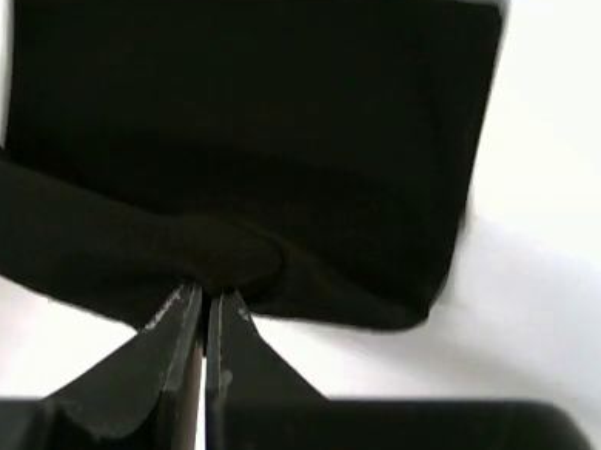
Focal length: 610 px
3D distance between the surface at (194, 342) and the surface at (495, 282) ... 20.5 centimeters.
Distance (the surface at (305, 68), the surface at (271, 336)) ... 14.8 centimeters.
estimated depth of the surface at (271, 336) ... 34.4 centimeters.
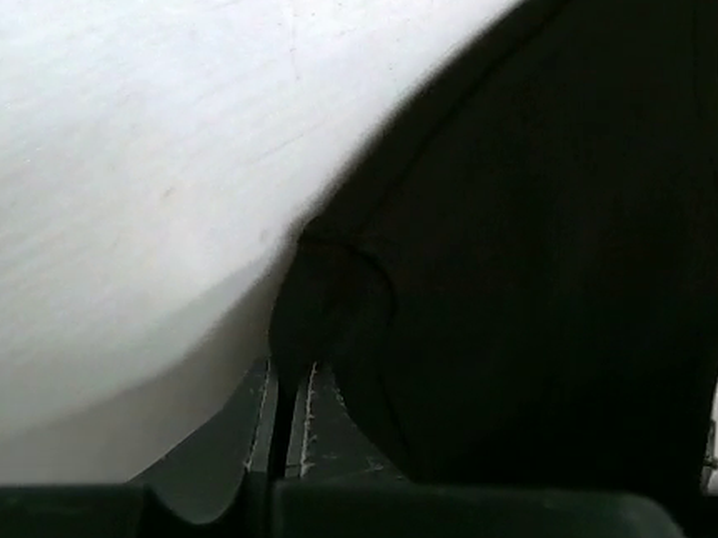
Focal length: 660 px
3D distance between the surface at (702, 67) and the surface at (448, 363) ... 23.6 centimeters.
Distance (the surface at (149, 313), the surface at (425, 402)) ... 10.0 centimeters.
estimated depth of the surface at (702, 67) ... 34.3 centimeters.
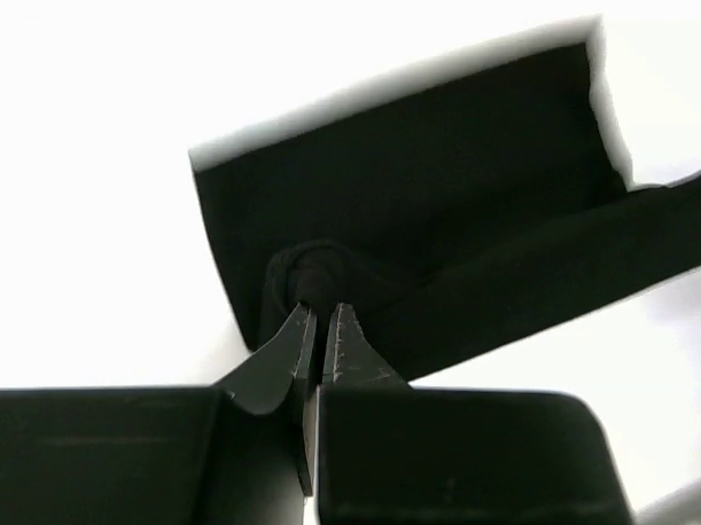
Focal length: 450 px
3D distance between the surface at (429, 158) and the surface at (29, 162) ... 23.6 centimeters.
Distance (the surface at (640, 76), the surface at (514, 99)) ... 15.0 centimeters.
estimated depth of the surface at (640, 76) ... 36.5 centimeters.
